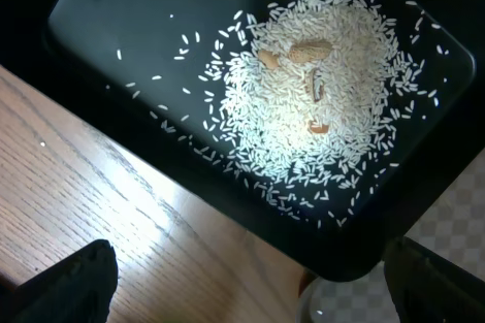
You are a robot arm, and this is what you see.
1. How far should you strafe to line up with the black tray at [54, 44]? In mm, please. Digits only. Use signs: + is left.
+124
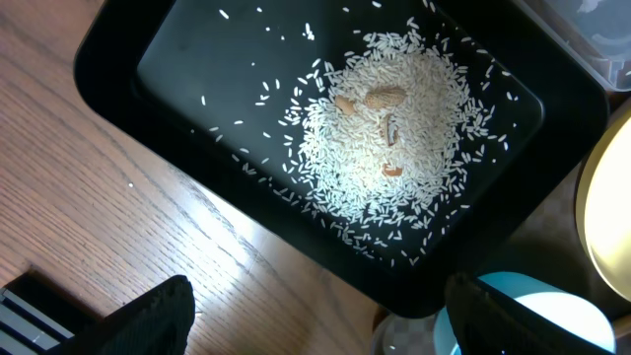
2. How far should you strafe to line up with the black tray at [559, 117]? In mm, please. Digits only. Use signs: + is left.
-164
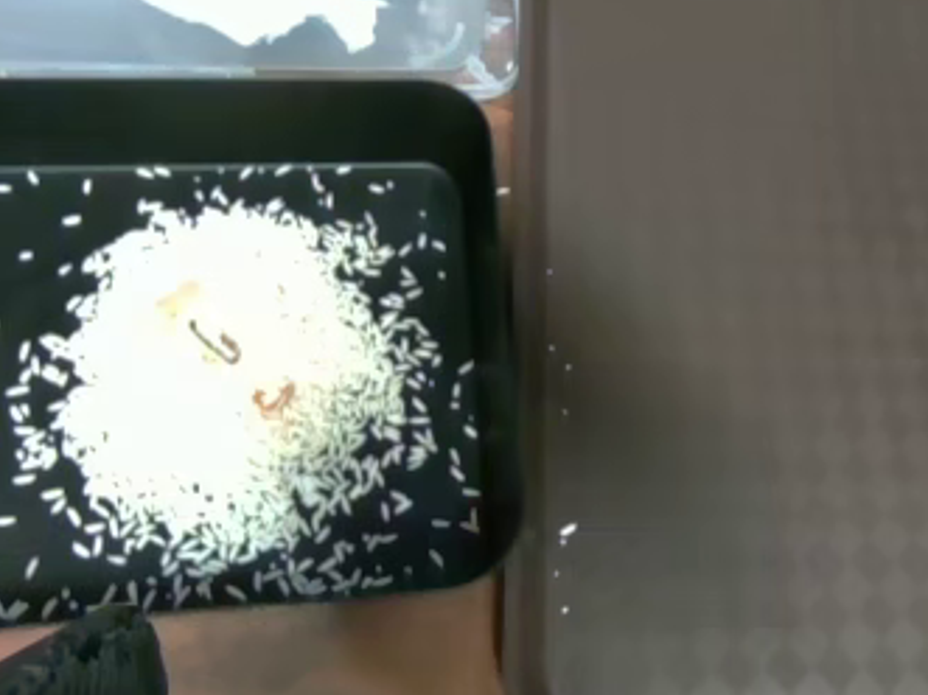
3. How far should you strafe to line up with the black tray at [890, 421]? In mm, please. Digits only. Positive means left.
-117
